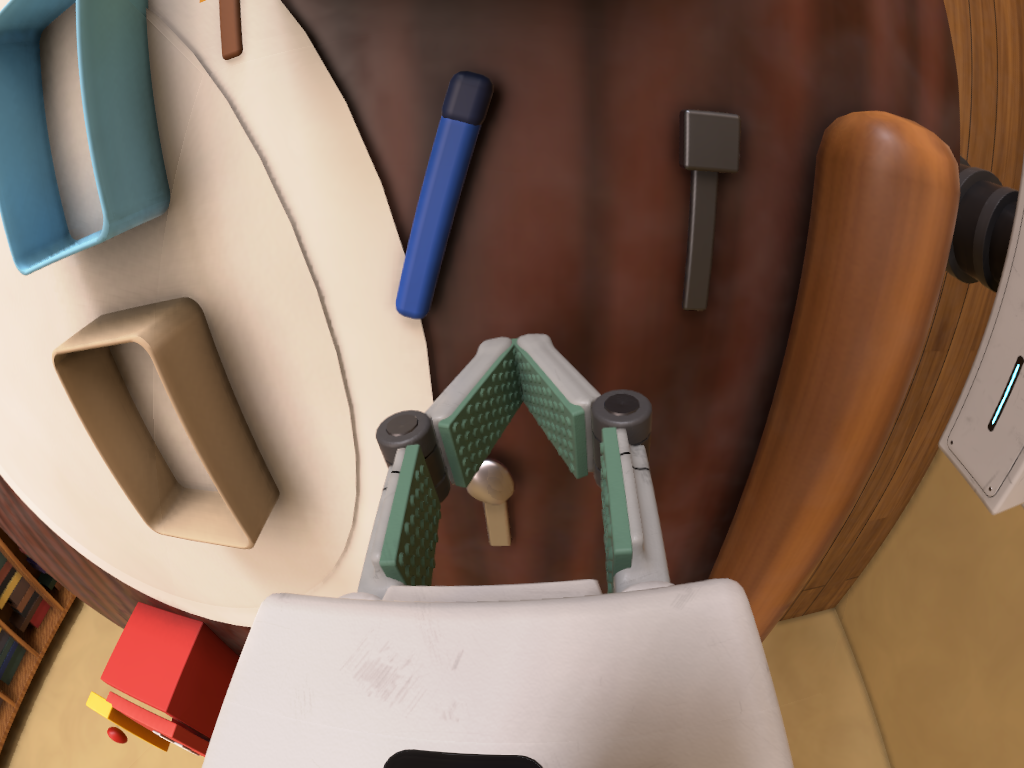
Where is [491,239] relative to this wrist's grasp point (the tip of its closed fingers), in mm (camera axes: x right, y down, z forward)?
(-10, -52, 6)

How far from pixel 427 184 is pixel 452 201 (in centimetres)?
1.1

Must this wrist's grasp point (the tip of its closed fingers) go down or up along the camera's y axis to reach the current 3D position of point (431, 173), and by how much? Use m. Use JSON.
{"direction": "up", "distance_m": 0.069}

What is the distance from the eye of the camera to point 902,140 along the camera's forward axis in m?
0.092

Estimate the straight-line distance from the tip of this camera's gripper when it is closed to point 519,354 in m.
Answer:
0.011

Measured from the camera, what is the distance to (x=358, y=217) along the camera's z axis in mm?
156

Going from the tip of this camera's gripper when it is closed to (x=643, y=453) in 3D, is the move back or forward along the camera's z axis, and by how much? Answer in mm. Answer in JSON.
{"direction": "back", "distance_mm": 49}

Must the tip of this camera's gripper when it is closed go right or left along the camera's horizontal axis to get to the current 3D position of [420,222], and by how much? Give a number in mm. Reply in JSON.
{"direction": "left", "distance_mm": 35}

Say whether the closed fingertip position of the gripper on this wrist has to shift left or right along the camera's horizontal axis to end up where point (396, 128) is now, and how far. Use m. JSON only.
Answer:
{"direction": "left", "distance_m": 0.043}

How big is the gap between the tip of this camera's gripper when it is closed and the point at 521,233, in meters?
0.054

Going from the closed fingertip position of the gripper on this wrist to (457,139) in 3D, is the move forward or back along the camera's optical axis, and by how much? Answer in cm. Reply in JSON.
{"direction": "back", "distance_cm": 2.3}

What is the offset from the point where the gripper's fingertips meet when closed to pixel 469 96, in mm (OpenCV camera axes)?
(-16, -90, -32)

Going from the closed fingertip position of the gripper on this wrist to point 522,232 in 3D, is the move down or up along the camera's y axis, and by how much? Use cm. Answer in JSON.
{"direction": "up", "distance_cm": 5.4}

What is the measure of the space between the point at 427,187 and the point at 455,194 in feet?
0.033

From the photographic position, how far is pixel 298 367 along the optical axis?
0.190 meters

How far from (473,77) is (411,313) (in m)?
0.090

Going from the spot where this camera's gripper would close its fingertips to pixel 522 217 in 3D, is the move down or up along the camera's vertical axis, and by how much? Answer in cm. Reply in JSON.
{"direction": "up", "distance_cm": 5.9}

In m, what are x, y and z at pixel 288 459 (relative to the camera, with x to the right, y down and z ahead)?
(-0.119, 0.040, 0.221)

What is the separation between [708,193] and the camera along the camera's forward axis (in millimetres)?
147

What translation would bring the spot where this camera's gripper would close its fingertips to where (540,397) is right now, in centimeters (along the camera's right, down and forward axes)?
(0.6, 0.6, -1.7)
